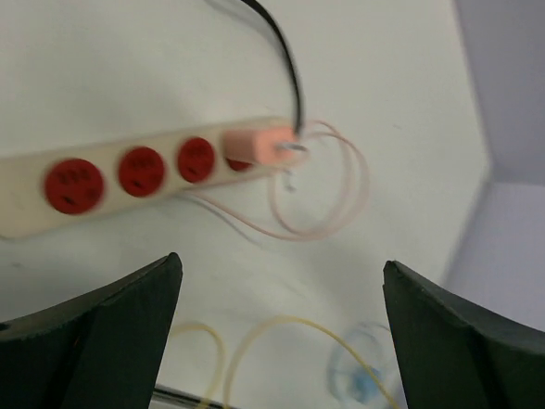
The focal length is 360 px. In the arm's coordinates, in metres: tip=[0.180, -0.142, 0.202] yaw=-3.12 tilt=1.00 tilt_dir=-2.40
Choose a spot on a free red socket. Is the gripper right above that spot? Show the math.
Free red socket: at (72, 185)
Where the gripper would land: (108, 201)
Offset right in the picture ≈ -0.022 m
Offset up in the picture ≈ 0.014 m
Picture right, in the arm's axes = (cos(yaw), sin(yaw)) = (cos(-3.12), sin(-3.12)) = (-1.000, -0.022)
Picture up, in the arm's axes = (-sin(yaw), cos(yaw)) = (0.022, -1.000)
Move = offset right × picture right + offset up × picture up = -0.022 × (-1.000, -0.022) + 0.014 × (0.022, -1.000) = (0.022, -0.014) m
Goal = tip + move = (0.180, -0.142) + (0.022, -0.014) = (0.202, -0.156) m
Distance to move = √(0.022² + (-0.014)²) = 0.026 m
Lined up (within 0.02 m)? 0.026 ≥ 0.02, so no
